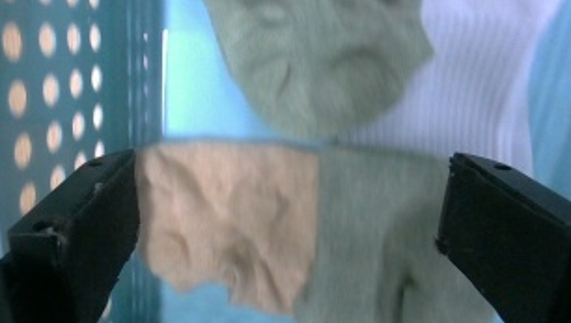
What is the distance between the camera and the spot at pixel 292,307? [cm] It's 20.0 centimetres away.
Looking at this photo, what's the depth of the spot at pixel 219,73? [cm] The depth is 16.8 centimetres.
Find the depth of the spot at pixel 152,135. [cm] 17.5 centimetres from the camera.
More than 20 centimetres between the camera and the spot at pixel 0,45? no
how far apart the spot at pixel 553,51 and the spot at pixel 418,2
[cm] About 6.3 centimetres, straight-line.
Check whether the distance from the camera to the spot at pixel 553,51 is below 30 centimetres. yes
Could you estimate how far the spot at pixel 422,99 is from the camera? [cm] Maybe 16.7 centimetres.
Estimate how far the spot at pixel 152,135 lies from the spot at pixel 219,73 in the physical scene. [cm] Somewhere around 4.1 centimetres.
